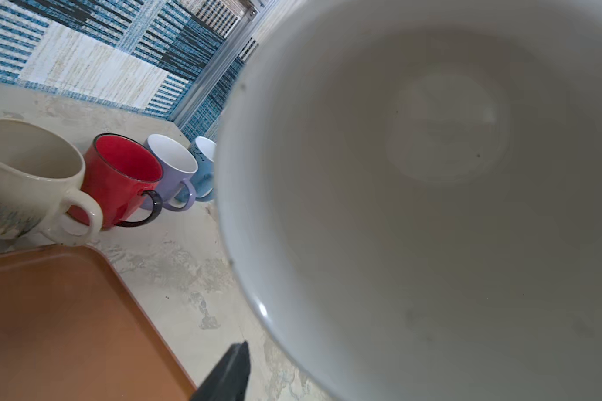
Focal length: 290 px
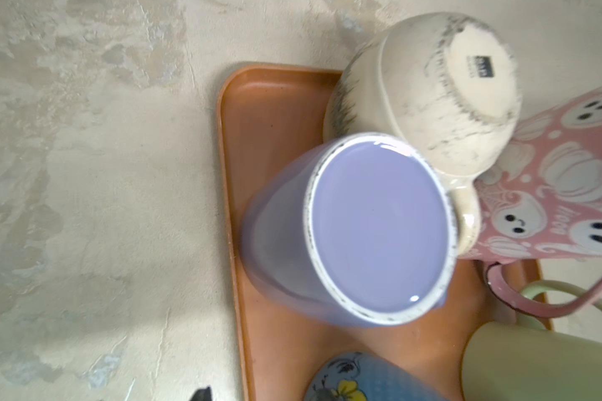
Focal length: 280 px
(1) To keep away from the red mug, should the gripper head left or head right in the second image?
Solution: left
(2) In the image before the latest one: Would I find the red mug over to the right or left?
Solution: left
